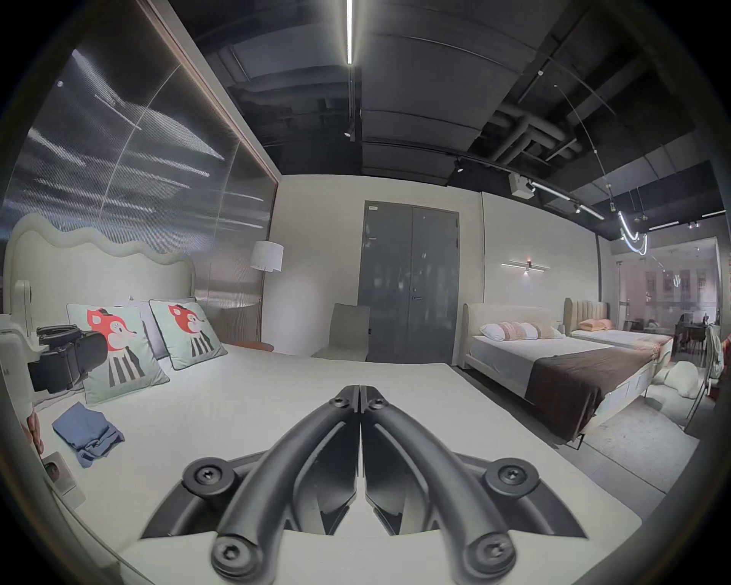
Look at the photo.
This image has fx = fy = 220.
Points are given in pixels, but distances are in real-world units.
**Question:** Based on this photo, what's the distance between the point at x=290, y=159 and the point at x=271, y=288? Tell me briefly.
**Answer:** That's roughly 7 ft.

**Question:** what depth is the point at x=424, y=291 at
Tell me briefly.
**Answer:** I'd estimate 10 ft.

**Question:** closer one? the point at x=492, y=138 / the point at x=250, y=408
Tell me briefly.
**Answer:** The point at x=250, y=408 is nearer.

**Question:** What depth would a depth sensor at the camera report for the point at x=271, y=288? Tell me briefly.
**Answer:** About 9 ft.

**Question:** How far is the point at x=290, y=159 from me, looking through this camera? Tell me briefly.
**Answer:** I'd say 10 ft.

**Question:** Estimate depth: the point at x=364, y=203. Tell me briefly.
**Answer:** 10 ft, roughly.

